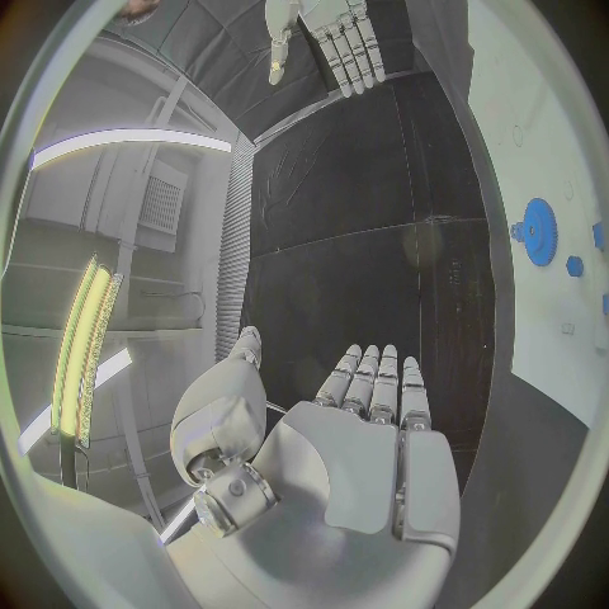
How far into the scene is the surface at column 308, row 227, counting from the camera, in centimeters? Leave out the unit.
86.9

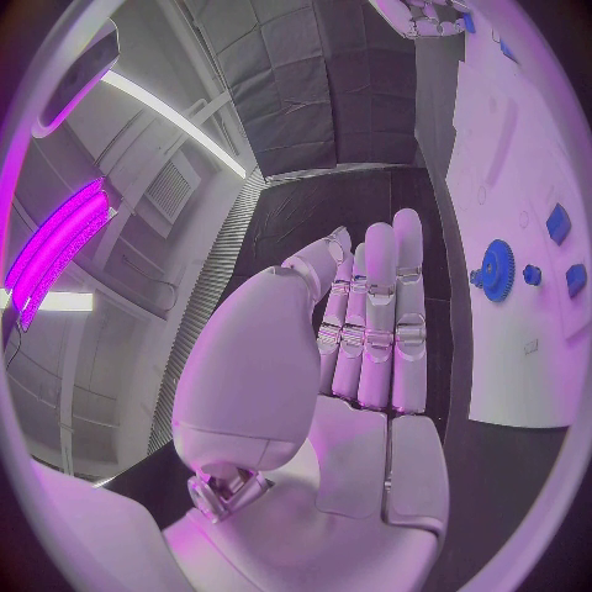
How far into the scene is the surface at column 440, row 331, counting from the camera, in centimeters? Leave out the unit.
57.2

